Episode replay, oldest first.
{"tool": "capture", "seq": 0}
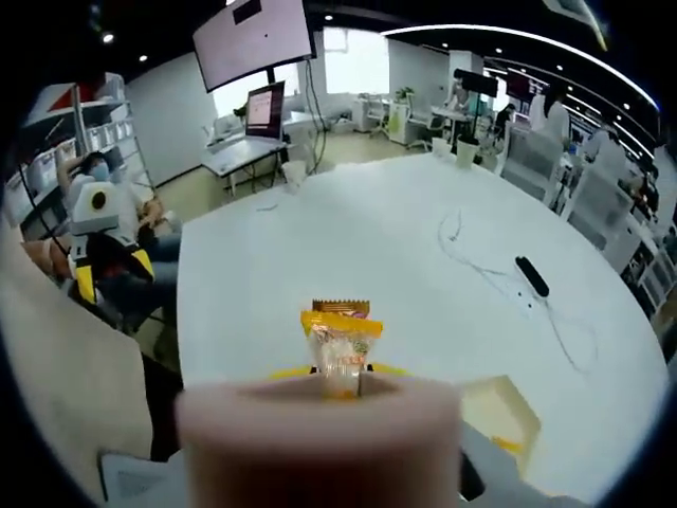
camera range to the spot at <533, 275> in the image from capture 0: 35 centimeters.
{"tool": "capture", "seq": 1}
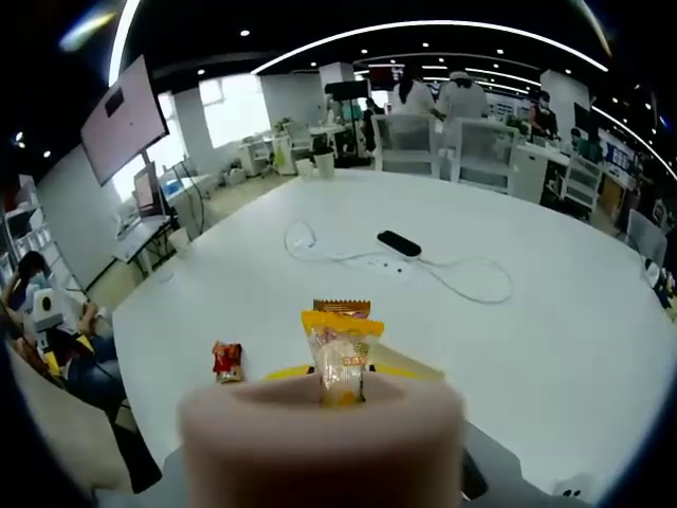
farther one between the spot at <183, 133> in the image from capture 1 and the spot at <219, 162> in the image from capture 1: The spot at <219, 162> in the image from capture 1.
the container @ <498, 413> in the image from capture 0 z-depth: 20 centimeters.
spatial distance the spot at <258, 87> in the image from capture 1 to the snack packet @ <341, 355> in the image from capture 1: 597 centimeters.
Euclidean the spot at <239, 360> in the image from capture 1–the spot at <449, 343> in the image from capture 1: 33 centimeters.
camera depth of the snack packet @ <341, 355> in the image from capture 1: 11 centimeters.
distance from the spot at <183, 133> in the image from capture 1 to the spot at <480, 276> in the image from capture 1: 514 centimeters.
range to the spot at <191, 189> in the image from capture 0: 274 centimeters.
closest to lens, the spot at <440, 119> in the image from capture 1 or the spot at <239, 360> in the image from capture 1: The spot at <239, 360> in the image from capture 1.
